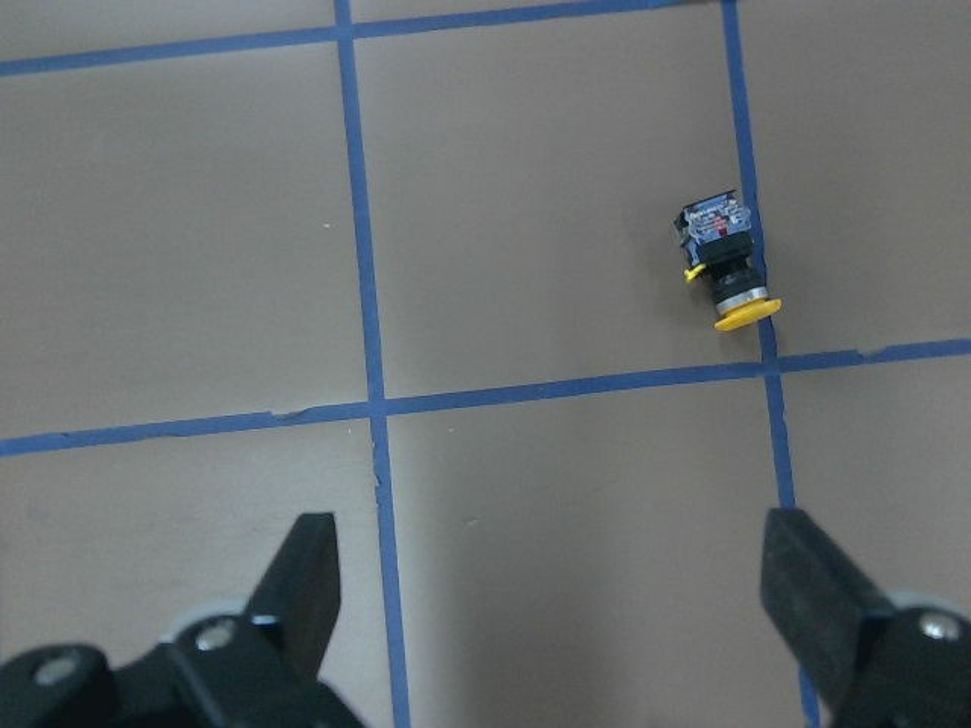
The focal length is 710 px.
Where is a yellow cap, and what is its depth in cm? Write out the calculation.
Position in the image: (750, 311)
Endpoints: (715, 326), (779, 300)
Size in the image = sqrt((779 - 715)^2 + (326 - 300)^2) = 69 px
Real size: about 3.8 cm
Depth = focal length * real size / size in the image = 710 * 3.8 / 69 = 39.1 cm
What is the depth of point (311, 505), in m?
0.426
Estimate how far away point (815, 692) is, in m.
0.420
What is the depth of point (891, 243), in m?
0.437
